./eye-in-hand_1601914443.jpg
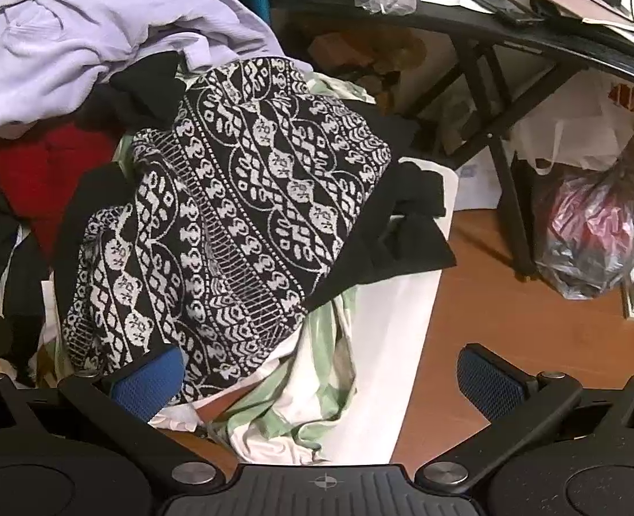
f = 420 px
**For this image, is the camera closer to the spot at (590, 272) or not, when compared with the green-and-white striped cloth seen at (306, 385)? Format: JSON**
{"value": false}

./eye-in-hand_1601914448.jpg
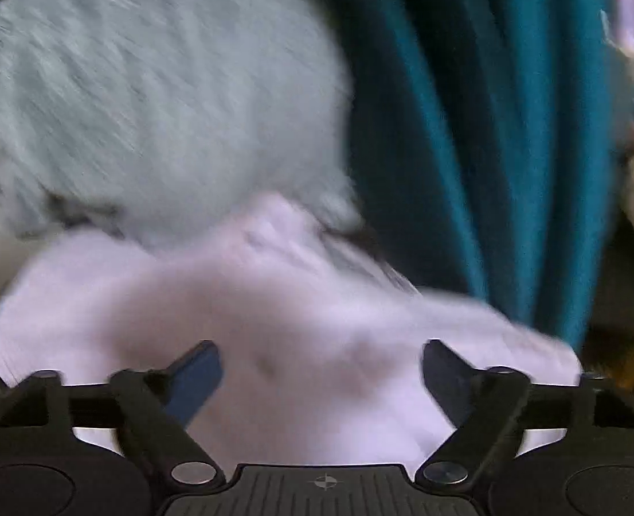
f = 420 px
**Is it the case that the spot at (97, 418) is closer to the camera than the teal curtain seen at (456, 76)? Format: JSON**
{"value": true}

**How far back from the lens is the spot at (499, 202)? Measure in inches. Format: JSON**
{"value_in": 9.6}

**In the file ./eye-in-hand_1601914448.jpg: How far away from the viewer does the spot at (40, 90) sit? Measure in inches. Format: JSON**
{"value_in": 6.6}

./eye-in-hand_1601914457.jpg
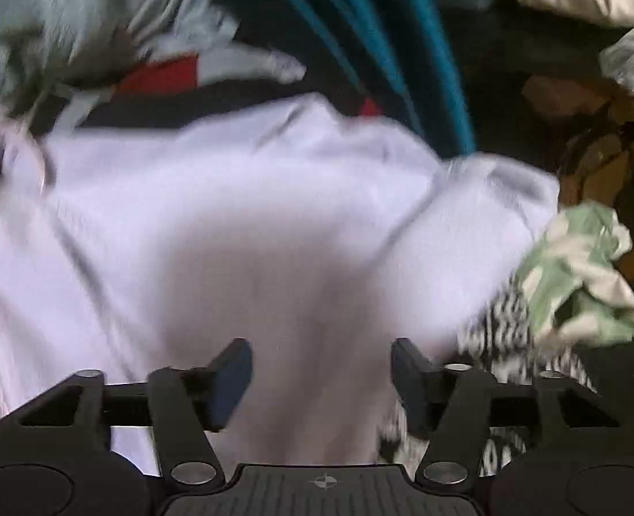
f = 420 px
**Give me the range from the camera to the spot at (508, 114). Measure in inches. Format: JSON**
{"value_in": 27.2}

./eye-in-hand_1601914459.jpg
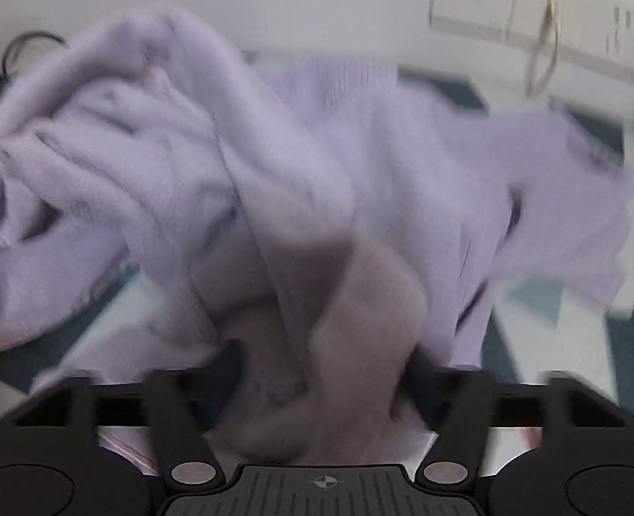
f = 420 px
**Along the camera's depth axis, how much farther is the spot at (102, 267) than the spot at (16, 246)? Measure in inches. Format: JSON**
{"value_in": 1.5}

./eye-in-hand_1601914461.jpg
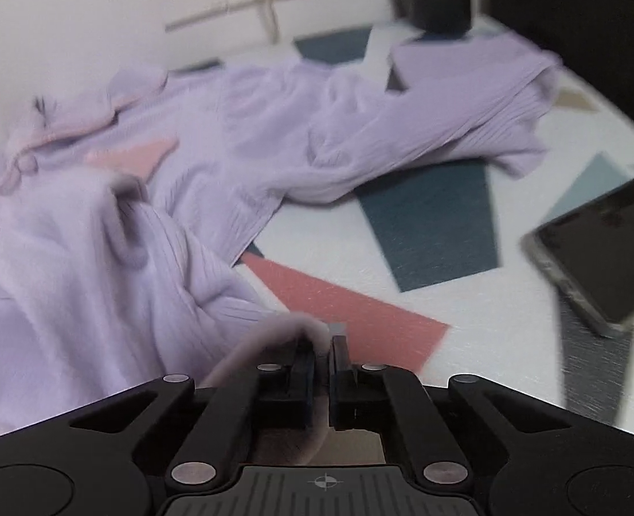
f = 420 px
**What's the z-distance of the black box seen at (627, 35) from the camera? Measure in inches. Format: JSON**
{"value_in": 11.4}

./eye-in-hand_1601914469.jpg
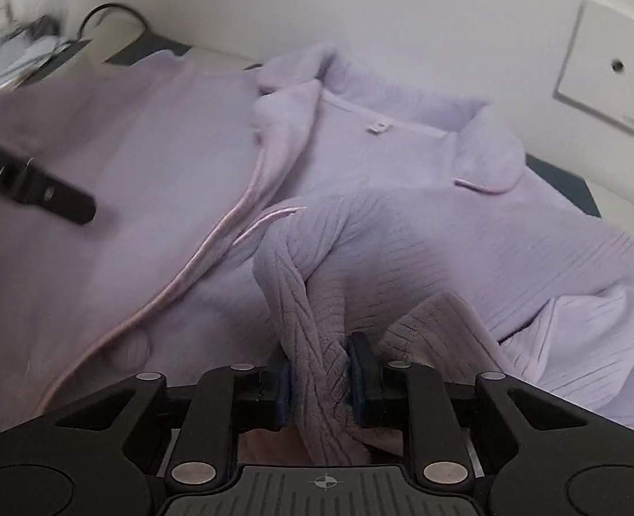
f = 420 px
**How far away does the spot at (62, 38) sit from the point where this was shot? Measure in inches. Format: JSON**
{"value_in": 20.1}

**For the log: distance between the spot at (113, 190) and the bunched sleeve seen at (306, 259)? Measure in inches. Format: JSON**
{"value_in": 6.6}

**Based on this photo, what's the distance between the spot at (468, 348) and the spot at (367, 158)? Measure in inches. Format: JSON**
{"value_in": 7.8}

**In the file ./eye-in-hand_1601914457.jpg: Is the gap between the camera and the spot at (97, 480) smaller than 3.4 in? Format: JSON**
{"value": true}

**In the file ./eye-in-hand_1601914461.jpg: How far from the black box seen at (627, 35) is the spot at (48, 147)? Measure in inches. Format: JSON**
{"value_in": 23.0}

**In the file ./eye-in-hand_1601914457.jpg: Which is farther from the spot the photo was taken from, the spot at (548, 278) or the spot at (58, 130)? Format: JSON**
{"value": "spot at (58, 130)"}

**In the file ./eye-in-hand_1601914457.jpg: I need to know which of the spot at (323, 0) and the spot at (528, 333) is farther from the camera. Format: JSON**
{"value": "spot at (323, 0)"}

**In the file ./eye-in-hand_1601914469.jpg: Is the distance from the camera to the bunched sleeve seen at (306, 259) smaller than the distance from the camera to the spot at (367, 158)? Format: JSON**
{"value": true}

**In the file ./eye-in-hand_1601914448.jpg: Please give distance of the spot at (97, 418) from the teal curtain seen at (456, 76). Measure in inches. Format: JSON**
{"value_in": 8.0}

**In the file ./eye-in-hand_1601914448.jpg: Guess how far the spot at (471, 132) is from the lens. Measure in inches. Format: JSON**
{"value_in": 8.4}

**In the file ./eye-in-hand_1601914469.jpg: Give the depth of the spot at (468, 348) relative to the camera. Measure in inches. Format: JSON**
{"value_in": 4.9}

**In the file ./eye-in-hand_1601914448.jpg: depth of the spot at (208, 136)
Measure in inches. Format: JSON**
{"value_in": 7.4}

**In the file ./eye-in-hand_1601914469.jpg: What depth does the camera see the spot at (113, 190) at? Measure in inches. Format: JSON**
{"value_in": 10.0}

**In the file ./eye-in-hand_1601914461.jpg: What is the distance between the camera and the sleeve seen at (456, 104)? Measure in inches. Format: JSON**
{"value_in": 10.4}

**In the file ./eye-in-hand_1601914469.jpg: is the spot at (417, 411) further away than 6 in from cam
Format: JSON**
{"value": false}

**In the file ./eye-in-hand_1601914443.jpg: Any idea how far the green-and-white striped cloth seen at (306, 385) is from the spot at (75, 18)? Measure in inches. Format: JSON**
{"value_in": 19.4}

